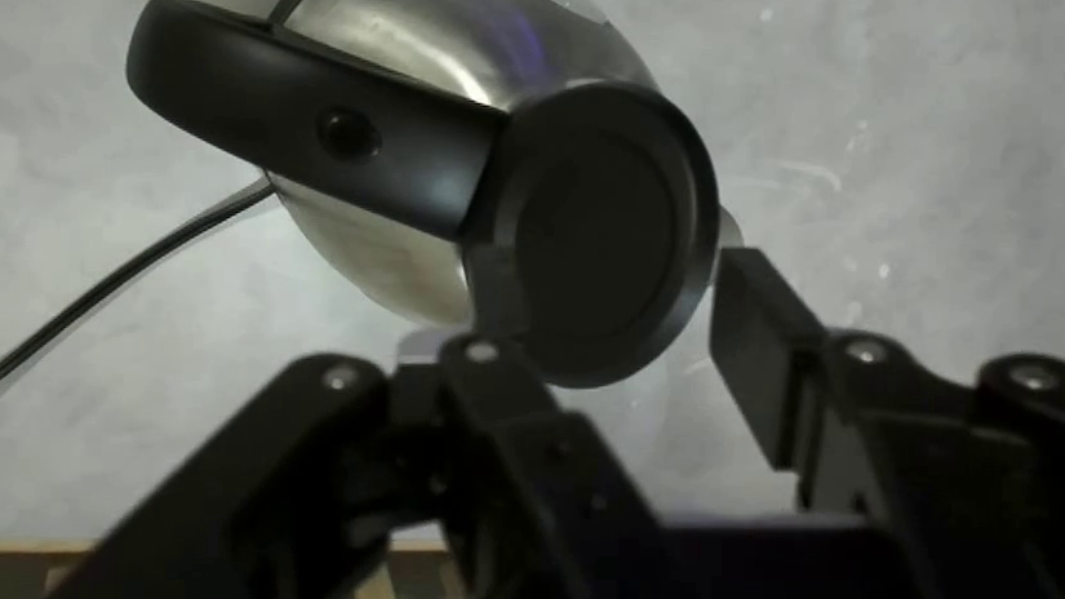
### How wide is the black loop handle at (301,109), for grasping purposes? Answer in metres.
Just about 0.039 m.

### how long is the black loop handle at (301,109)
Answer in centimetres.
Roughly 11.4 cm at its longest.

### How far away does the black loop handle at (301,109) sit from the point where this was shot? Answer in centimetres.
26.7 cm, roughly.

